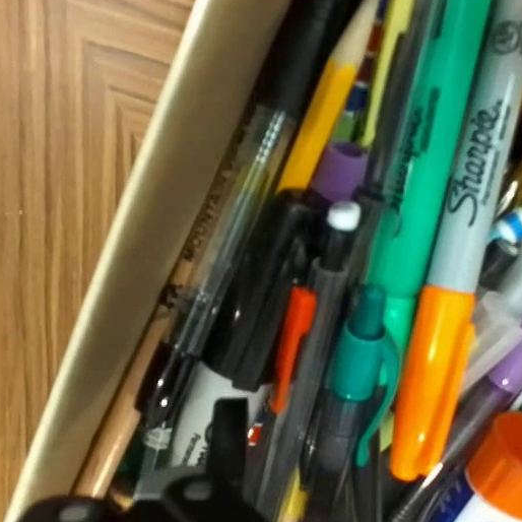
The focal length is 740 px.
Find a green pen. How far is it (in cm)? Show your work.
Pixel: (441, 84)
Opposite edges: (395, 156), (451, 170)
Size in pixels = sqrt((451 - 395)^2 + (170 - 156)^2) = 58 px
Physical size ≈ 1.4 cm
Depth = focal length * physical size / size in pixels = 740 * 1.4 / 58 = 17.9 cm
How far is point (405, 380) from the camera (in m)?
0.192
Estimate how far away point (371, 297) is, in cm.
17.7
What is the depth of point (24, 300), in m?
0.250
